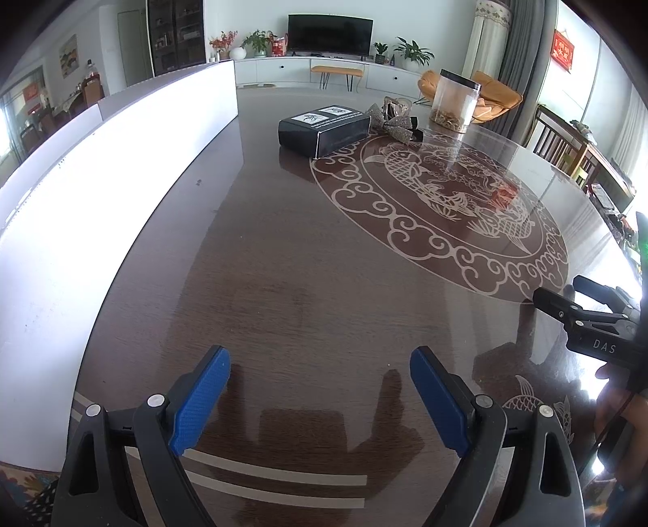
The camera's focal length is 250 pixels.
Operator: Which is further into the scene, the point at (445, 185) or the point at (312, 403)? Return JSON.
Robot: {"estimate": "point at (445, 185)"}
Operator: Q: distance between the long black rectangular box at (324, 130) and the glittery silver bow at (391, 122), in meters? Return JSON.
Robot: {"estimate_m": 0.13}
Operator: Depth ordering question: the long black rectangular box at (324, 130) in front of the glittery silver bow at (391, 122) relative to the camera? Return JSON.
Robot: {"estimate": true}
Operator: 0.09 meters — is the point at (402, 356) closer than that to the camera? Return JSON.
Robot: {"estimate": false}
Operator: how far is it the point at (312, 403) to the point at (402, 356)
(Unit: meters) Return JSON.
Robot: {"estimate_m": 0.06}
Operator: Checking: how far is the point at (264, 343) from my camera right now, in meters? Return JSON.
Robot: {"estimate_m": 0.13}
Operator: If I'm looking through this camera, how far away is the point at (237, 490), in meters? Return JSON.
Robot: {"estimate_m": 0.09}
